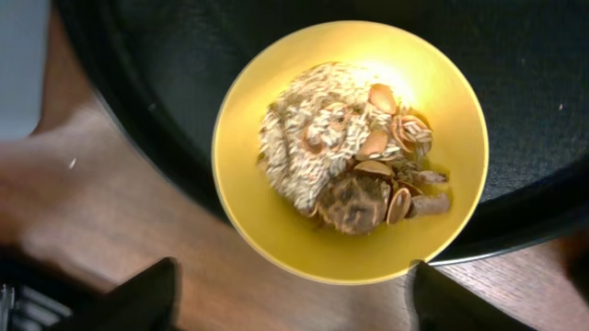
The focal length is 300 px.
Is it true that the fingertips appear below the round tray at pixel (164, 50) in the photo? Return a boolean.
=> True.
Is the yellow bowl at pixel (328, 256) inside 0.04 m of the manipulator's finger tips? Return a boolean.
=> false
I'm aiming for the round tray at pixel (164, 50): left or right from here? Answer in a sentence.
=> For the round tray at pixel (164, 50), it's left.
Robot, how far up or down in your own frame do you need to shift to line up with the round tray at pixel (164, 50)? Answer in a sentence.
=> Go 0.059 m up.
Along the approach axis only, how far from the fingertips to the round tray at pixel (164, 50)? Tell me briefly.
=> The round tray at pixel (164, 50): 0.124 m.
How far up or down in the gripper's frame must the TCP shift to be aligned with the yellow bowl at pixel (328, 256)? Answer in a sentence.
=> It's 0.040 m down in the gripper's frame.
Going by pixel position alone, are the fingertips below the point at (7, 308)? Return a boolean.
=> False.
